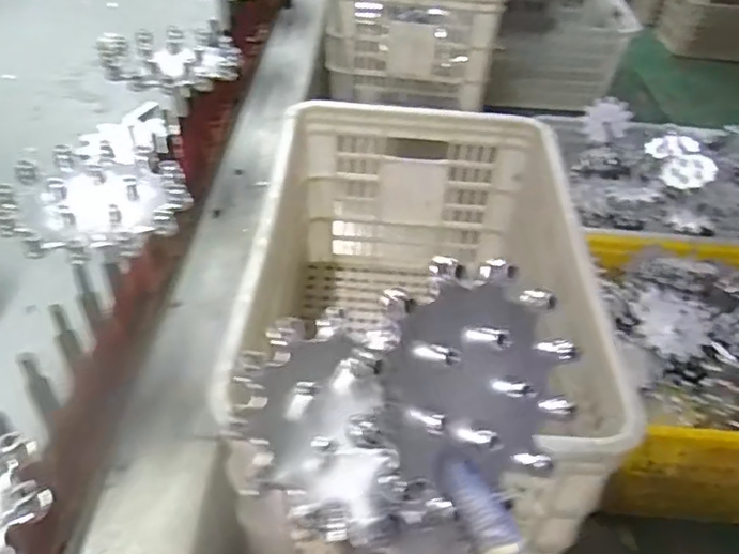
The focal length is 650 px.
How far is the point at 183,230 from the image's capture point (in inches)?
31.73

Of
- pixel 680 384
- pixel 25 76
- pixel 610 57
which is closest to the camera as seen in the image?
pixel 25 76

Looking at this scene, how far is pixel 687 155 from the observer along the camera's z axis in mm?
1554

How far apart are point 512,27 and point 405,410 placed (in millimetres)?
2230

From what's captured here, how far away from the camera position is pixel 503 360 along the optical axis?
0.391m

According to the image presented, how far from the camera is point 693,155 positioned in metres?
1.537

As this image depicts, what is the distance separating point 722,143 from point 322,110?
130.8 centimetres

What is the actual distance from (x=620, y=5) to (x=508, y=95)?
48.0 centimetres

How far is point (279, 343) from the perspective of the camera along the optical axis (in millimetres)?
424

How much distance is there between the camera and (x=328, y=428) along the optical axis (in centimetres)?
39.9

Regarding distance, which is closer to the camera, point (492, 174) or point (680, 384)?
point (492, 174)

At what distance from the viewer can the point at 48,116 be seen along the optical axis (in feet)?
3.263

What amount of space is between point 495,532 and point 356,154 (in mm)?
627

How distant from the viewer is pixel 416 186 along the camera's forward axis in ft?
3.014

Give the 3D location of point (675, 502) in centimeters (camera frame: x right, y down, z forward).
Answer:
(62.2, 45.7, 130.3)

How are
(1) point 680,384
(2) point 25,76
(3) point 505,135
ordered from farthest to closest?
(1) point 680,384
(2) point 25,76
(3) point 505,135

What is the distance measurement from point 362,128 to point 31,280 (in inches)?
17.53

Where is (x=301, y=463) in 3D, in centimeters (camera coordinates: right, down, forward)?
(-4.1, 11.1, 38.5)

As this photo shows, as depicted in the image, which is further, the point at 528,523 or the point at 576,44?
the point at 576,44

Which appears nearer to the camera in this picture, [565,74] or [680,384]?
[680,384]

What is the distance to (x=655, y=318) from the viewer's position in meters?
1.255

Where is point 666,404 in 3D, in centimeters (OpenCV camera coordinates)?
(57.5, 24.7, 123.9)

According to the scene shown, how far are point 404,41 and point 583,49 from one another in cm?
126.7
